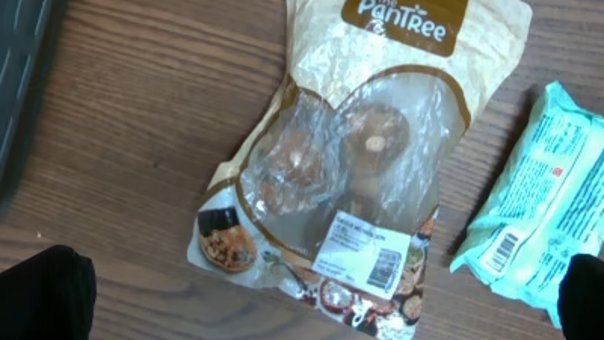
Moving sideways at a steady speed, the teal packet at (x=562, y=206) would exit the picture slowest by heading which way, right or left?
Left

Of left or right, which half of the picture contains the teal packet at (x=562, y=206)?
Right

